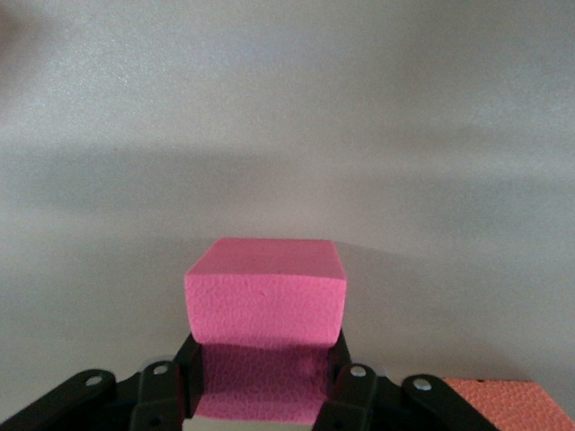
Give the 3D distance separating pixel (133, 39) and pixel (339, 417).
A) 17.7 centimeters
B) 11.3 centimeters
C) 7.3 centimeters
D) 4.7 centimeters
A) 17.7 centimeters
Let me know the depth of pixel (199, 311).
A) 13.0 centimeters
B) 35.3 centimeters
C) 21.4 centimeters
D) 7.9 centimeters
A) 13.0 centimeters
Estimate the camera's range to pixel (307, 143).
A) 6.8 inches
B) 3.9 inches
A) 6.8 inches
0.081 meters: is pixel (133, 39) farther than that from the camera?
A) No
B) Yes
B) Yes
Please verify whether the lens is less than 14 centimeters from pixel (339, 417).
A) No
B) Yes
B) Yes
